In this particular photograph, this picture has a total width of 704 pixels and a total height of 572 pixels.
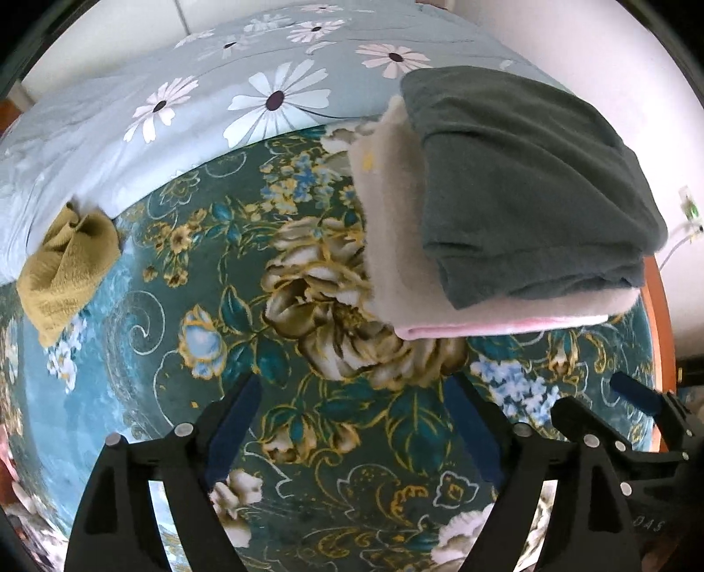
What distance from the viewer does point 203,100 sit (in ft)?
0.960

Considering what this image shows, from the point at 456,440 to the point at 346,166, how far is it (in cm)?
35.1

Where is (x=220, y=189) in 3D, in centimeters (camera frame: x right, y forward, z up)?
(-18.1, 32.3, 15.9)

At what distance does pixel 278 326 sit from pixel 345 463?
6.37 inches

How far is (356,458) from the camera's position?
244 mm

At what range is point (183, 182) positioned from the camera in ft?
1.087

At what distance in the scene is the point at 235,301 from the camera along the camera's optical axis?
28.8 centimetres

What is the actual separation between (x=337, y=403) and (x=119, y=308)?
345 mm

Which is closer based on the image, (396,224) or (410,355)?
(396,224)

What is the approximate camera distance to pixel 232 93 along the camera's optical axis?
293 mm

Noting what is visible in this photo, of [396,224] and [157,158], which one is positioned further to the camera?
[157,158]

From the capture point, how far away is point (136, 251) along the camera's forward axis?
31.3 cm

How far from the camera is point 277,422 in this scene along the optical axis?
25.6cm

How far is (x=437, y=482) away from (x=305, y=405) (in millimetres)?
166

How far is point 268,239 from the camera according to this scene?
0.302 meters

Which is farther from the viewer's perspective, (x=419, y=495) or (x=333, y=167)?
(x=333, y=167)

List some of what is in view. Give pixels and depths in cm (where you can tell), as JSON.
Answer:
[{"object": "crumpled olive-yellow knit garment", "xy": [66, 269]}, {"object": "light blue daisy-print quilt", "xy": [198, 97], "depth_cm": 28.9}]

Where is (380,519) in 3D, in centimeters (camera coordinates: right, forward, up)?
(3.3, 22.3, -23.5)
